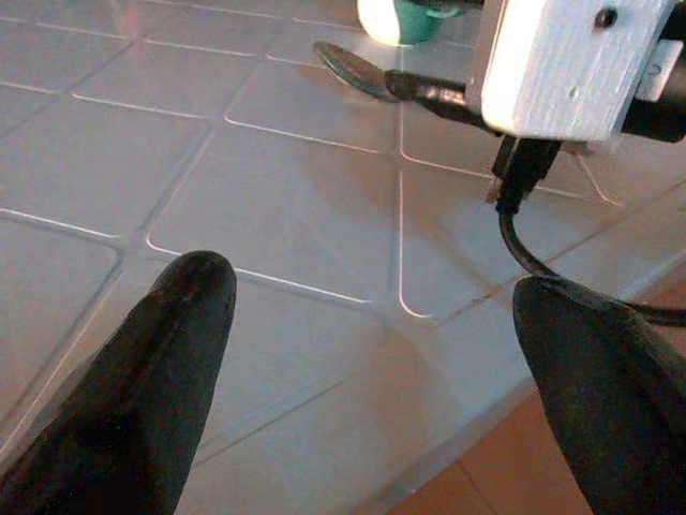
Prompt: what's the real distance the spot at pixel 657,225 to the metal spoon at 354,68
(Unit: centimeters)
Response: 20.2 cm

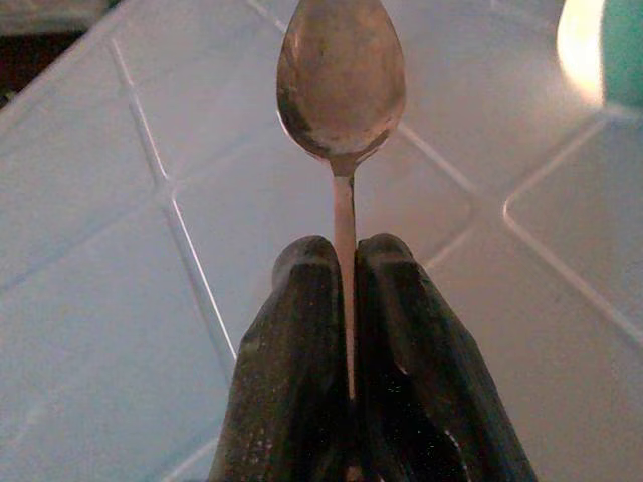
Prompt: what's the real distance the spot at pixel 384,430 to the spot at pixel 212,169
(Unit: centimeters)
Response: 14.3 cm

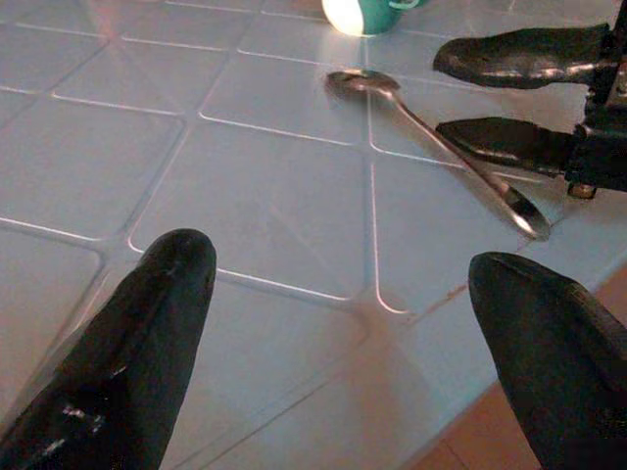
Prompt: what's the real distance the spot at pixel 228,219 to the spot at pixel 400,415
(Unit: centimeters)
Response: 10.7 cm

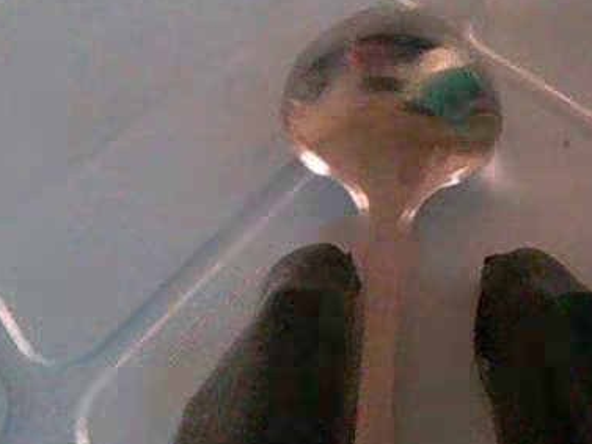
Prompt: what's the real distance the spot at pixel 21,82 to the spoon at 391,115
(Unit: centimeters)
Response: 8.1 cm

